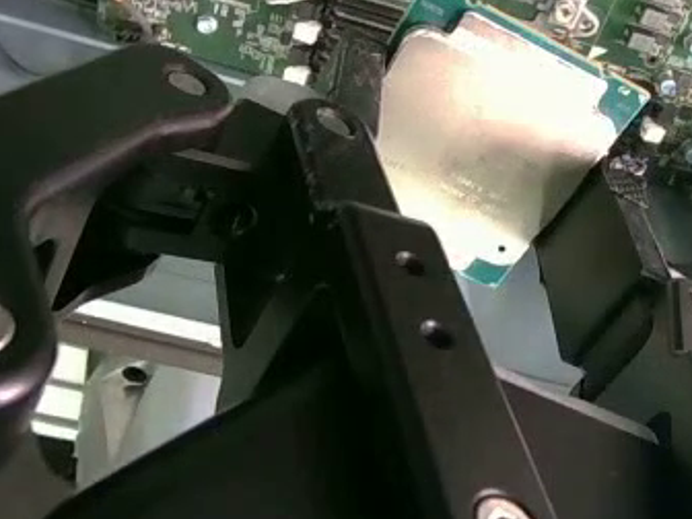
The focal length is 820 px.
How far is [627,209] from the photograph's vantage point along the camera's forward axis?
5.33 inches

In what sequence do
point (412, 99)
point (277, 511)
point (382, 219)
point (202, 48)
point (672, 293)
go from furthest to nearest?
point (202, 48), point (412, 99), point (672, 293), point (382, 219), point (277, 511)

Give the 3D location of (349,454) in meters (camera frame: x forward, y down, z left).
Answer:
(0.075, 0.017, 0.000)

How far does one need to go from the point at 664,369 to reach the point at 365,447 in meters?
0.050

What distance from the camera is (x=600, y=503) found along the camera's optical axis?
82 mm

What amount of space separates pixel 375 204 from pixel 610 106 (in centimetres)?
6.5

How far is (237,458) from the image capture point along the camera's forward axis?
7.1cm

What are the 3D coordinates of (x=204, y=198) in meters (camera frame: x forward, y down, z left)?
(0.110, -0.008, 0.019)

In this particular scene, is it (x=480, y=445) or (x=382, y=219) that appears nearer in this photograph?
(x=480, y=445)

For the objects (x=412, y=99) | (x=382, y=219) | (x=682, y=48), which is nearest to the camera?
(x=382, y=219)

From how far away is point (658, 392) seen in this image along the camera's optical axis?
10.3 centimetres

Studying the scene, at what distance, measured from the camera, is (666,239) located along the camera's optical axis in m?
0.332

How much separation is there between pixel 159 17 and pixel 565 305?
9.74 inches

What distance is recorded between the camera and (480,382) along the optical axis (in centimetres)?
7.7

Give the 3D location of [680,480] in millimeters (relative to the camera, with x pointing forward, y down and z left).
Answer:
(87, 24, -36)

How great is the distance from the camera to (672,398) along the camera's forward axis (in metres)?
0.099

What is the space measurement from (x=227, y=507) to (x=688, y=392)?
58 mm

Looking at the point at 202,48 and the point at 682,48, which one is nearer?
the point at 682,48

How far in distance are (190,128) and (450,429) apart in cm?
5.2

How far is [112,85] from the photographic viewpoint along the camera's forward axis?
0.099 meters

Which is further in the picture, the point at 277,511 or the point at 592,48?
the point at 592,48

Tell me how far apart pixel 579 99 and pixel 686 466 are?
0.073 metres

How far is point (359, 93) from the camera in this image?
12.7cm
